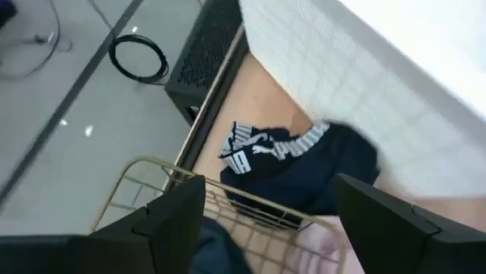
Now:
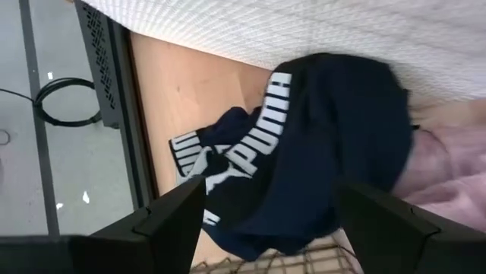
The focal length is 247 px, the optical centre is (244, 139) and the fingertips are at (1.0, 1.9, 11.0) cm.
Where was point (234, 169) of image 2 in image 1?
[274, 151]
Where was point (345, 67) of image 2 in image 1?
[355, 142]
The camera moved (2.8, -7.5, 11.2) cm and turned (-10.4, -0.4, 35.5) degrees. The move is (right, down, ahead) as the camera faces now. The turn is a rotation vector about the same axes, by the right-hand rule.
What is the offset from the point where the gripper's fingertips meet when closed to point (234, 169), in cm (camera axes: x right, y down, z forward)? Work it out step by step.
Same point in image 1: (274, 151)
Lens distortion: small
Corrected for the turn = (274, 151) rotated by (10.4, 0.4, -35.5) degrees = (264, 88)
Shift in y = 88 - 169 = -81 px
Pixels from centre = 88 - 139 = -51 px
Depth = (focal length * move down - pixels from centre * move ahead) / shift = (247 * (-7.5) - (-51) * 11.2) / (-81) = (-1852.5 - (-571.2)) / (-81) = -1281.3 / (-81) = 15.8 cm
Right of the camera = (x - centre x) * depth / focal length = (234 - 244) * 15.8 / 247 = -0.6 cm
Down from the camera = (y - centre y) * depth / focal length = (169 - 139) * 15.8 / 247 = 1.9 cm
From the fingertips = (right, down, depth) - fingertips = (-0.6, 1.9, 15.8) - (1.0, 1.9, 11.0) = (-1.6, 0.0, 4.8) cm
Would closing now pinch that exact spot? no
